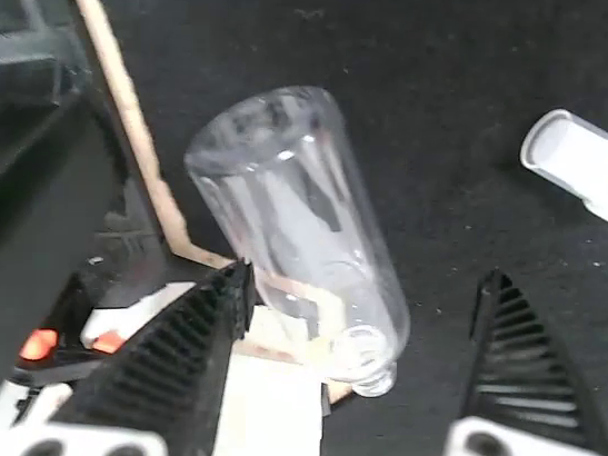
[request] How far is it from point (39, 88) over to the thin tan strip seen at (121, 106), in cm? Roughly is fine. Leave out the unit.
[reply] 2
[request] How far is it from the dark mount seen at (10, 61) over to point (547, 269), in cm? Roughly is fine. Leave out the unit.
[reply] 18
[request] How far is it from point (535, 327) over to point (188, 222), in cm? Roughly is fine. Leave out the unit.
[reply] 11
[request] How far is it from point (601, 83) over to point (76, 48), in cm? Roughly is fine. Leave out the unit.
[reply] 15
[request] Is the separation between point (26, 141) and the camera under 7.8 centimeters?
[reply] No.
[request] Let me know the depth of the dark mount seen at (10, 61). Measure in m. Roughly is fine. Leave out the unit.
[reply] 0.14
